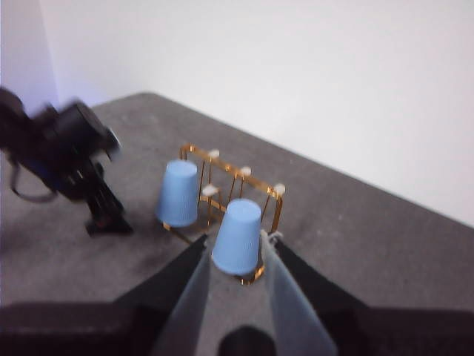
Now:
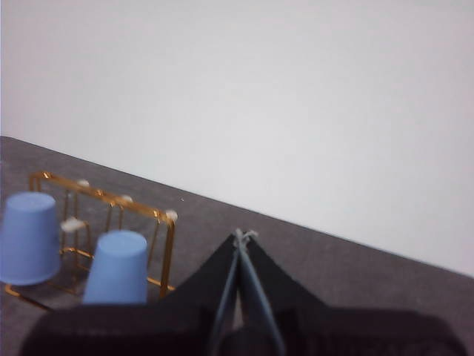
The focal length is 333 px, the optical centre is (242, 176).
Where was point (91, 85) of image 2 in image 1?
[220, 53]
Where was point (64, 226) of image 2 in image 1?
[203, 190]
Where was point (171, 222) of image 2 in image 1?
[280, 198]
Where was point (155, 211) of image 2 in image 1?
[268, 188]
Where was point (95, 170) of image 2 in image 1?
[221, 128]
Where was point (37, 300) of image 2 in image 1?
[183, 234]
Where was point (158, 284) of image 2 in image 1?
hidden
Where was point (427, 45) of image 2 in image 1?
out of view
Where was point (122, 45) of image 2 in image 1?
[249, 17]
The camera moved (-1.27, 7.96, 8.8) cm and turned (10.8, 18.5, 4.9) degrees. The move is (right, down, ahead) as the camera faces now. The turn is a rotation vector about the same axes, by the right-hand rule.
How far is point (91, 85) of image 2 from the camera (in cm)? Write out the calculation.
Same point in image 1: (220, 53)
Lens distortion: small
With the camera's turn undone = (220, 53) rotated by (-10.8, -18.5, -4.9) degrees = (101, 121)
Shift in y = 121 − 85 = 36 px
Pixels from centre = 121 − 176 = -55 px
Depth = (focal length × move down − pixels from centre × move ahead) ÷ shift = (333 × 7.96 − (-55) × 8.8) ÷ 36 = (2650.68 − (-484)) ÷ 36 = 3134.68 ÷ 36 = 87.1 cm
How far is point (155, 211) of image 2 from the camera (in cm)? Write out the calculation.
Same point in image 1: (268, 188)
Lens distortion: small
With the camera's turn undone = (268, 188) rotated by (-10.8, -18.5, -4.9) degrees = (162, 256)
Shift in y = 256 − 211 = 45 px
Pixels from centre = 256 − 176 = 80 px
Depth = (focal length × move down − pixels from centre × move ahead) ÷ shift = (333 × 7.96 − 80 × 8.8) ÷ 45 = (2650.68 − 704) ÷ 45 = 1946.68 ÷ 45 = 43.3 cm
